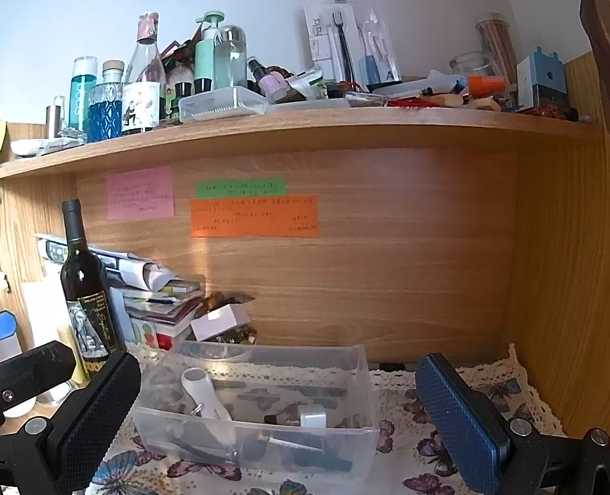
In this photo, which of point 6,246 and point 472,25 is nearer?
point 6,246

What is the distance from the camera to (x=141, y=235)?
527 millimetres

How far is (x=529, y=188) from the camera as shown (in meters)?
0.378

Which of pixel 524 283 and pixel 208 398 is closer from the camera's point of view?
pixel 208 398

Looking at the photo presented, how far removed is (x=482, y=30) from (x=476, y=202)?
256 millimetres

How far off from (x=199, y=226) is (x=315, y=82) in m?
0.341

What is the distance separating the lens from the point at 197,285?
521 mm

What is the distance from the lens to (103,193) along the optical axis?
1.700 ft

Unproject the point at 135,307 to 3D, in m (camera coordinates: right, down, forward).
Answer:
(-0.239, 0.083, 0.416)

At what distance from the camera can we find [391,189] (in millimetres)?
455

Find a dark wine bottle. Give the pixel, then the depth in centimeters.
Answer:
(86,284), 35.5 centimeters

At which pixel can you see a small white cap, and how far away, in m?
(312, 415), 0.322 m

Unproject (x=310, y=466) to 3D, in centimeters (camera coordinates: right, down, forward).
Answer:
(1.0, 21.5, 27.2)

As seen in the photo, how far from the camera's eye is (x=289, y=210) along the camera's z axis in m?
0.483

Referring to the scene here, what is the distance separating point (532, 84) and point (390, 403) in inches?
16.70

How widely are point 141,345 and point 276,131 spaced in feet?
1.186

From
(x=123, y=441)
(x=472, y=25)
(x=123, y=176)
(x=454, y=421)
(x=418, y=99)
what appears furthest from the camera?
(x=123, y=176)

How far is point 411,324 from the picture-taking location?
491mm

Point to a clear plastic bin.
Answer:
[360,439]

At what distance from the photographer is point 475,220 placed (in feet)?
1.449
